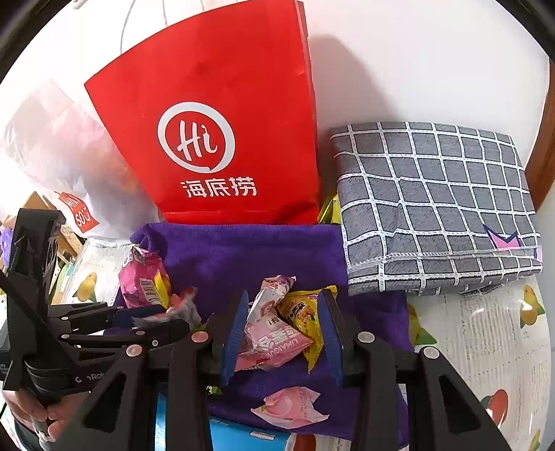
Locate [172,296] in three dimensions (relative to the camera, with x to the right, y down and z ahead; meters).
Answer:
(-0.132, 0.088, 0.250)

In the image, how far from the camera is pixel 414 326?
0.608ft

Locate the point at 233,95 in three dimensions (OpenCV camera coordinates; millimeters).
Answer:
(-36, -106, 159)

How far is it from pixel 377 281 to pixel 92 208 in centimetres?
37.8

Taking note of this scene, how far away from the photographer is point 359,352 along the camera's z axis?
69mm

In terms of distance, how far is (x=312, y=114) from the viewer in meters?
0.174

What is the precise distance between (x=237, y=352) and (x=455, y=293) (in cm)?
25.6

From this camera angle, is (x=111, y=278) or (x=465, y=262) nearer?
(x=465, y=262)

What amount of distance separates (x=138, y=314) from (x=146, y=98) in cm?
20.0

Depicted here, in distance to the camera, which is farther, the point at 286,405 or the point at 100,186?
the point at 100,186

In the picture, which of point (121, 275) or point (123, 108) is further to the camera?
point (121, 275)

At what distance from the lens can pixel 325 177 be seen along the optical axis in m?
0.287

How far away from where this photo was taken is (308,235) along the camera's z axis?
255 mm

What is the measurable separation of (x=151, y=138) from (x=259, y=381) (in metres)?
0.269

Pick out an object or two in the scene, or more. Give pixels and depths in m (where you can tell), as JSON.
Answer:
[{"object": "yellow packet", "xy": [307, 321], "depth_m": 0.159}, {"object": "fruit-printed white tablecloth", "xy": [488, 339]}, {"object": "pale pink peach-printed sachet", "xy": [292, 408], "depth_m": 0.121}]

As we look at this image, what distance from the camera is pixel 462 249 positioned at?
17.9 centimetres

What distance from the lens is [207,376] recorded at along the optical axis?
0.059 metres

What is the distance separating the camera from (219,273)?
0.890ft
